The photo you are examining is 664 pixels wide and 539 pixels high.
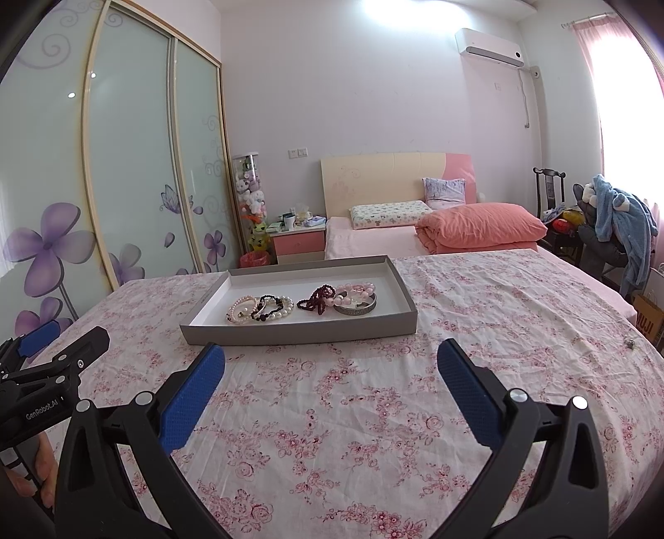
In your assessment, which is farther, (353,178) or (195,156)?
(353,178)

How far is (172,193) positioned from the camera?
1.394 meters

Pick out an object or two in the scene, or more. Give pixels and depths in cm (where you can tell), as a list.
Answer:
- shallow grey tray (299, 333): 31.0 cm
- pink pearl bracelet (240, 310)
- dark red bead bracelet (317, 298)
- silver bangle (355, 308)

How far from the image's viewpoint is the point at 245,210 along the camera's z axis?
2.220m

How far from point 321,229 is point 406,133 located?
124.5 centimetres

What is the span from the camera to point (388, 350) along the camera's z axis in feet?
0.957

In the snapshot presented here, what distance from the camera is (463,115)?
6.532ft

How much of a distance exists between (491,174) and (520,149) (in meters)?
0.562

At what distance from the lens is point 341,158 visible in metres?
2.163

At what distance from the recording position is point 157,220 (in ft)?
4.081

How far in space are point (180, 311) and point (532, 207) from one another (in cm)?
340.4

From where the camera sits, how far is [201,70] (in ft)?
4.905

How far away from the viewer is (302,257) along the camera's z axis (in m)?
2.196

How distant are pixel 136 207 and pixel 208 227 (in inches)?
31.49

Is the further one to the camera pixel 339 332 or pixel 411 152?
pixel 411 152

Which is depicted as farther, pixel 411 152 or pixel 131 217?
pixel 411 152

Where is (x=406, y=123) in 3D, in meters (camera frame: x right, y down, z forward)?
(0.709, -1.379, 2.071)

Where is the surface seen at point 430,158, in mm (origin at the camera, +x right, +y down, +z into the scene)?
(937, -1049, 2127)
